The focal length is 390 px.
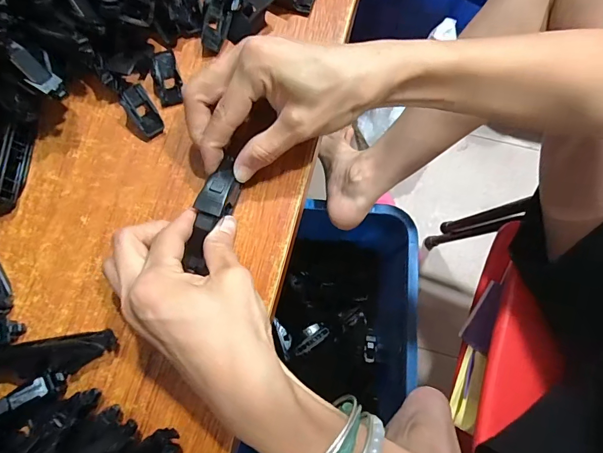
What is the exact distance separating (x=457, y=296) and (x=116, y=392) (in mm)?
741

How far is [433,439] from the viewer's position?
40.8 centimetres

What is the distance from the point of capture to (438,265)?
0.841 m

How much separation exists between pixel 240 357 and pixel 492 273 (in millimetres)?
472

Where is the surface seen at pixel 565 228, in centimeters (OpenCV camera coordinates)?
(25.7, 0.2, 38.0)

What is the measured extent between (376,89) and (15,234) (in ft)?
0.824

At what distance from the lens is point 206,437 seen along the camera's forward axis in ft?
0.752

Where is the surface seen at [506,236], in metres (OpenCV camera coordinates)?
(0.296, 0.014, 0.564)

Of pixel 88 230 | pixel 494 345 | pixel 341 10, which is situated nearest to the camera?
pixel 88 230

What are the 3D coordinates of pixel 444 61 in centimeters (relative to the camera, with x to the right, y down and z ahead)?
(8.5, -9.7, 23.1)

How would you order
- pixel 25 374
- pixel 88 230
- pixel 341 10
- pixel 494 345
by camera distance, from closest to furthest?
pixel 25 374
pixel 88 230
pixel 341 10
pixel 494 345

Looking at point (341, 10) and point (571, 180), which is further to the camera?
point (571, 180)

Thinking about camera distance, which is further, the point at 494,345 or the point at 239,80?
the point at 494,345

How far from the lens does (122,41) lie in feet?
0.932

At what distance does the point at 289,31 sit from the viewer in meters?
0.293

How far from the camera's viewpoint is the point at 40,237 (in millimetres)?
259

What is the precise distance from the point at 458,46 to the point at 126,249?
231mm

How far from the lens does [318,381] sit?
67.6 centimetres

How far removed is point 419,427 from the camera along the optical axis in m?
0.425

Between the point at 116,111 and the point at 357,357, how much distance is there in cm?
57.8

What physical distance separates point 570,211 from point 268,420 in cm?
35.4

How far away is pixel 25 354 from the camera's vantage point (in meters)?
0.234

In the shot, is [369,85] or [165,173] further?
[165,173]
